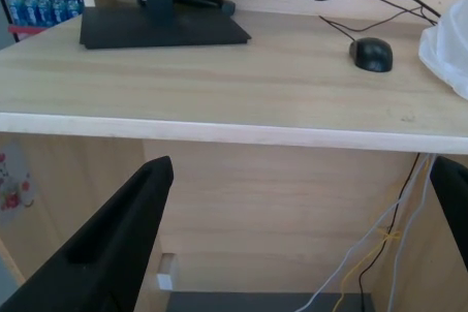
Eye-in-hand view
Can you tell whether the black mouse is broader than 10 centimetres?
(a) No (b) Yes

a

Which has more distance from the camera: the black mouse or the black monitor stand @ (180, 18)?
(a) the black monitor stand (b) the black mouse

a

